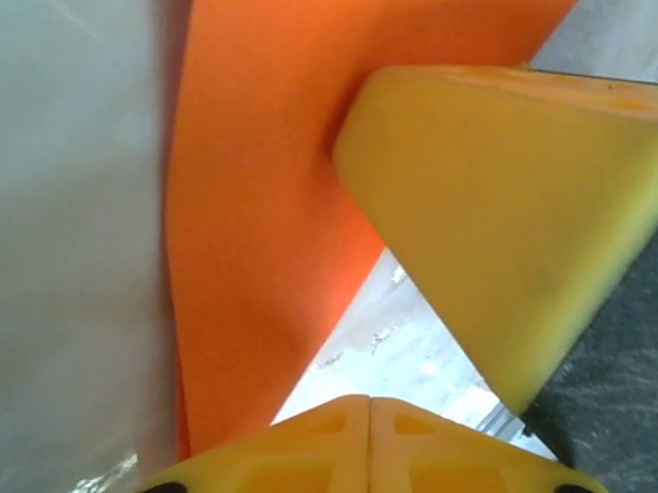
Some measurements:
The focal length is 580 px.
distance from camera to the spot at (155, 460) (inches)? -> 3.4 in
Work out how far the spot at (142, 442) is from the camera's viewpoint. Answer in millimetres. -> 82 mm
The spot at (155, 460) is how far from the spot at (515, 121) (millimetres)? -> 69 mm
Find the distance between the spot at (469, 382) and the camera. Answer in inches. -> 8.0 in
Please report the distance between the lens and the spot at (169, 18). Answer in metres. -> 0.052 m
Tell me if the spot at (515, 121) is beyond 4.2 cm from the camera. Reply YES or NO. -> YES
